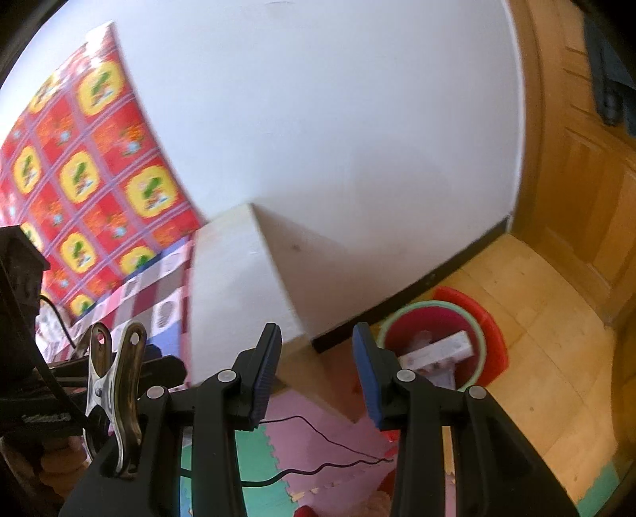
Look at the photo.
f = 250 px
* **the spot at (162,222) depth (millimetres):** 493
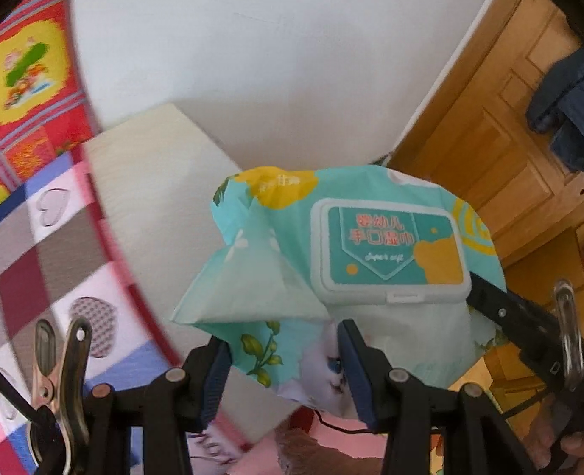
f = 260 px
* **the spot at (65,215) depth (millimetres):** 192
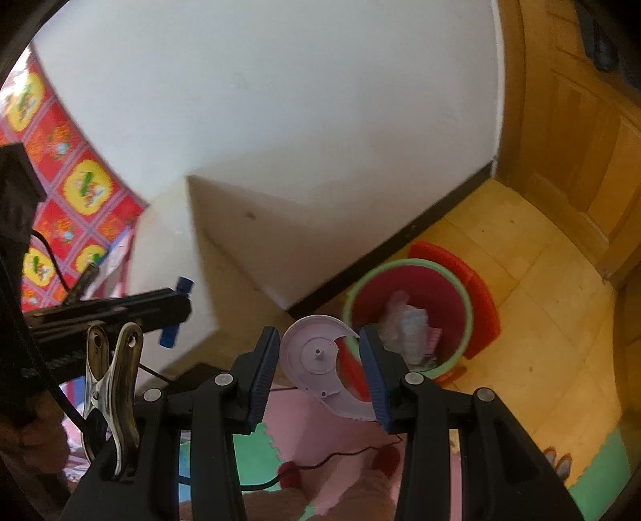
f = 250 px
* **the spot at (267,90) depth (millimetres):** 404
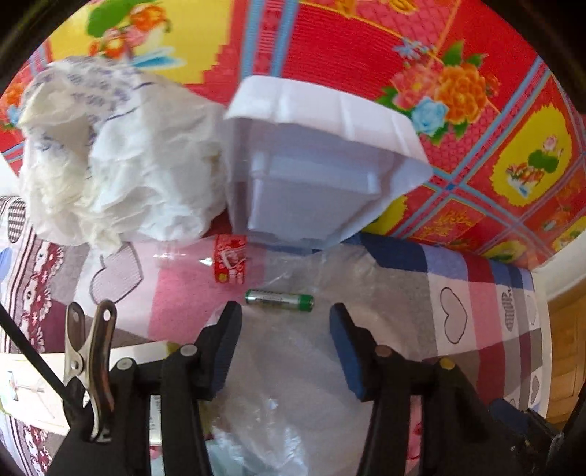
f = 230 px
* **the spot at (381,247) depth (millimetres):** 185
